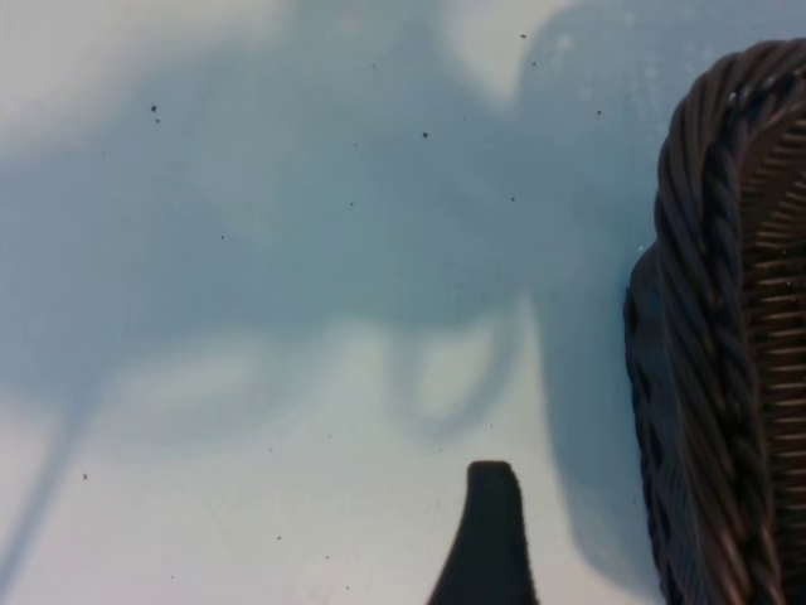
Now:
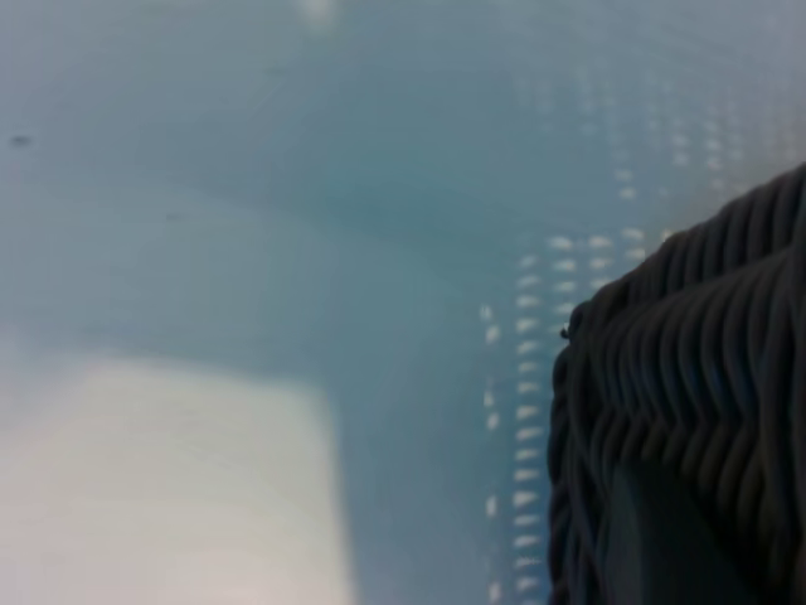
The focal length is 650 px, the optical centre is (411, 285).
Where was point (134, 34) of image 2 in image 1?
[472, 103]
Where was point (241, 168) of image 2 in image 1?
[525, 199]
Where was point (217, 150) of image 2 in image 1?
[511, 185]
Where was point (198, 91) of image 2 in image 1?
[506, 144]
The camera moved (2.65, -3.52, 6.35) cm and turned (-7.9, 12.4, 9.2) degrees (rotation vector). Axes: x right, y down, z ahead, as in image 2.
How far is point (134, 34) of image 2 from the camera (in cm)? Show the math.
Same point in image 1: (472, 103)
Lens distortion: small
Without the rotation = (472, 103) rotated by (7.9, -12.4, -9.2) degrees = (291, 4)
Parallax in x = 291 - 134 = 157 px
Pixels from centre = 291 - 411 = -120 px
Depth = (focal length × move right - pixels from centre × move ahead) / parallax = (650 × 2.65 - (-120) × 6.35) / 157 = (1722.5 - (-762)) / 157 = 2484.5 / 157 = 15.8 cm
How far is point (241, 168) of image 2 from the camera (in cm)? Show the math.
Same point in image 1: (525, 199)
Lens distortion: small
Without the rotation = (525, 199) rotated by (7.9, -12.4, -9.2) degrees = (362, 101)
Parallax in x = 362 - 241 = 121 px
Pixels from centre = 362 - 411 = -49 px
Depth = (focal length × move right - pixels from centre × move ahead) / parallax = (650 × 2.65 - (-49) × 6.35) / 121 = (1722.5 - (-311.15)) / 121 = 2033.65 / 121 = 16.8 cm
